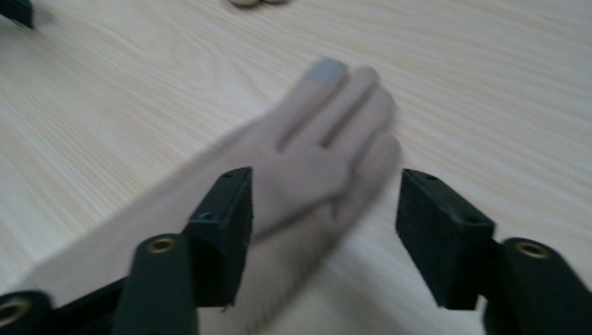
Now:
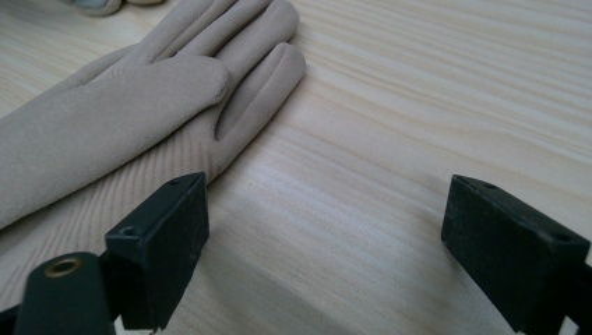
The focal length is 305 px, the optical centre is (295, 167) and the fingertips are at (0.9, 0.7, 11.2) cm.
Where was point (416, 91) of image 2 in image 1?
[494, 182]
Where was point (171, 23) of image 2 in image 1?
[292, 108]
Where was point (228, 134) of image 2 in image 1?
[342, 216]
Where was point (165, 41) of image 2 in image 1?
[289, 125]
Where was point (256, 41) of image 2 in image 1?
[362, 130]
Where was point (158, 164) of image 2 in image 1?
[290, 238]
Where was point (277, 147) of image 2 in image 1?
[373, 222]
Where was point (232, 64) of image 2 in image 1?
[345, 154]
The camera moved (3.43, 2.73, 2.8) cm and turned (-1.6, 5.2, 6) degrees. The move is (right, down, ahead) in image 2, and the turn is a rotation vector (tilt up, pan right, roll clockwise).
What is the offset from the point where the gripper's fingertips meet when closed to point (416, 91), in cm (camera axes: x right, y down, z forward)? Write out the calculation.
In image 1: (494, 182)
Lens distortion: small
Corrected for the turn = (494, 182) rotated by (1.6, -5.2, -6) degrees = (457, 155)
Parallax in y = 155 - 91 = 64 px
Pixels from centre = 155 - 167 = -12 px
Depth = (focal length * move down - pixels from centre * move ahead) / parallax = (305 * 2.73 - (-12) * 2.8) / 64 = (832.65 - (-33.6)) / 64 = 866.25 / 64 = 13.5 cm
Right of the camera = (x - centre x) * depth / focal length = (416 - 295) * 13.5 / 305 = 5.4 cm
Down from the camera = (y - centre y) * depth / focal length = (91 - 167) * 13.5 / 305 = -3.4 cm
From the fingertips = (right, down, depth) - fingertips = (5.4, -3.4, 13.5) - (0.9, 0.7, 11.2) = (4.5, -4.1, 2.3) cm
Is that point where the fingertips would close? no
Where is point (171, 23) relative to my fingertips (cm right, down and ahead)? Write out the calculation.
In image 1: (292, 108)
Lens distortion: small
Corrected for the turn = (292, 108) rotated by (1.6, -5.2, -6) degrees = (257, 101)
Parallax in x = 257 - 171 = 86 px
Pixels from centre = 257 - 295 = -38 px
Depth = (focal length * move right - pixels from centre * move ahead) / parallax = (305 * 3.43 - (-38) * 2.8) / 86 = (1046.15 - (-106.4)) / 86 = 1152.55 / 86 = 13.4 cm
Right of the camera ≈ -5.6 cm
Down from the camera ≈ -6.5 cm
From the fingertips = (right, down, depth) - fingertips = (-5.6, -6.5, 13.4) - (0.9, 0.7, 11.2) = (-6.5, -7.2, 2.2) cm
Is that point where the fingertips would close? no
